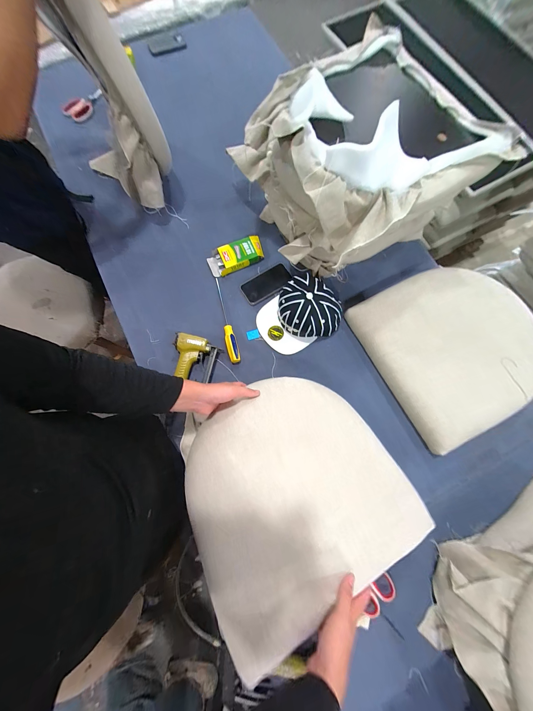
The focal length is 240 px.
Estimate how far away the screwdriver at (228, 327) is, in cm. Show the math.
Edges: (214, 278), (236, 364)
Real span across the view ≈ 26.8 cm
Span in pixels = √((236 - 214)² + (364 - 278)²) = 89 px
Distance = focal length × real span / span in pixels = 240 × 26.8 / 89 = 72.3 cm
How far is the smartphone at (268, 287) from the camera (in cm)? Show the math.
Edges: (245, 298), (289, 272)
Real span across the view ≈ 16.0 cm
Span in pixels = √((289 - 245)² + (298 - 272)²) = 51 px
Distance = focal length × real span / span in pixels = 240 × 16.0 / 51 = 75.3 cm
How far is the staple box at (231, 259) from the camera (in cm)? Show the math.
Edges: (208, 267), (261, 245)
Real span across the view ≈ 18.2 cm
Span in pixels = √((261 - 208)² + (267 - 245)²) = 57 px
Distance = focal length × real span / span in pixels = 240 × 18.2 / 57 = 76.6 cm
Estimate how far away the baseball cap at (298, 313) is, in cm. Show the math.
Edges: (269, 346), (330, 289)
Real span across the view ≈ 23.9 cm
Span in pixels = √((330 - 269)² + (346 - 289)²) = 83 px
Distance = focal length × real span / span in pixels = 240 × 23.9 / 83 = 69.1 cm
